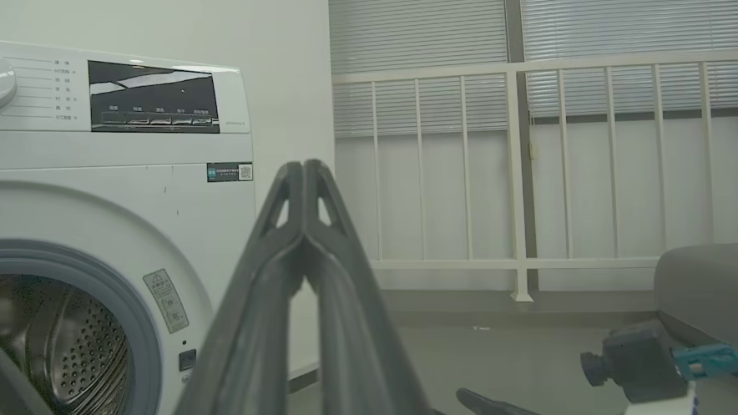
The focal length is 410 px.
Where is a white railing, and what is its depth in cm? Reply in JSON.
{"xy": [474, 69], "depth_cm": 165.9}
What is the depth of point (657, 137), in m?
1.55
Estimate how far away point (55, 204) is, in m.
0.43
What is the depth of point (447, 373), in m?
1.27
